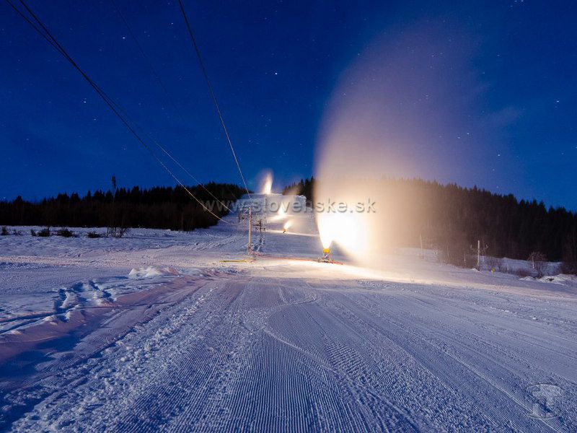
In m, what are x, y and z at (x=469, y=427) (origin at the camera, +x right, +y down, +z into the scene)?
(1.28, 1.48, 2.08)

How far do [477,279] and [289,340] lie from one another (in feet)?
75.7

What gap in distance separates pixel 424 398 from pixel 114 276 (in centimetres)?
971

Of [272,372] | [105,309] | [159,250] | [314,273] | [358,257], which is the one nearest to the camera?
[272,372]

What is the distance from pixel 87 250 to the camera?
2498 cm

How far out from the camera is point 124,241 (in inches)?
1230

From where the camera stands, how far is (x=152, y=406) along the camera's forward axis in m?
2.19

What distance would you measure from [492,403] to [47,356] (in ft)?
13.8

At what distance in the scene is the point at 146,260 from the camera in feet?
67.0

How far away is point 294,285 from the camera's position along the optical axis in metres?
9.87

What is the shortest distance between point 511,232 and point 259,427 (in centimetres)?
9856

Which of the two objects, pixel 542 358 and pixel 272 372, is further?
pixel 542 358

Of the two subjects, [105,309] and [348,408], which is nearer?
[348,408]

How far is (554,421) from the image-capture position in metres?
2.20

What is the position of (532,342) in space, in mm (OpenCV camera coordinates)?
(3519, 1814, 4258)

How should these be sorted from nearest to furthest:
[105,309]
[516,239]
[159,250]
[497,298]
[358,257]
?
[105,309] → [497,298] → [159,250] → [358,257] → [516,239]

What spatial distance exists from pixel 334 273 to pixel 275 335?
13267 mm

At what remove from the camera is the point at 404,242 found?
76.1 m

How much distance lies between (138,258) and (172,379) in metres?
21.0

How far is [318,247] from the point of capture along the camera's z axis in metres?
38.4

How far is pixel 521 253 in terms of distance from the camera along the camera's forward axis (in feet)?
244

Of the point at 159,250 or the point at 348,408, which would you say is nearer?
the point at 348,408

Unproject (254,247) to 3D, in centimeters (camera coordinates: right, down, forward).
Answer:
(-379, 347, 3266)
